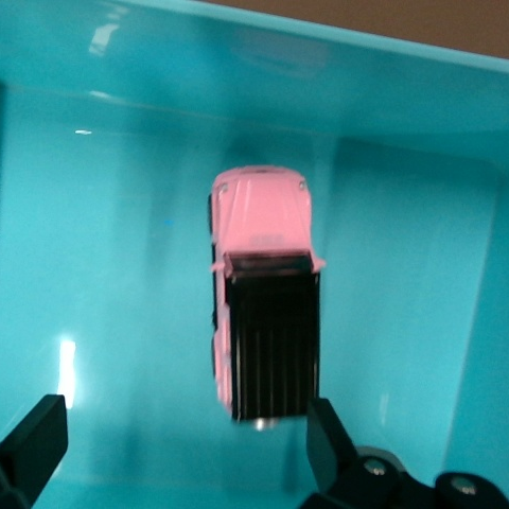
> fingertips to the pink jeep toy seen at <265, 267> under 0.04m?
nope
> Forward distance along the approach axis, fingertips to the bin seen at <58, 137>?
about 6.9cm
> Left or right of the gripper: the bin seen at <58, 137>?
left
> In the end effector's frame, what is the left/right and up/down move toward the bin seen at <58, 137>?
left: 7.4cm and up: 11.6cm
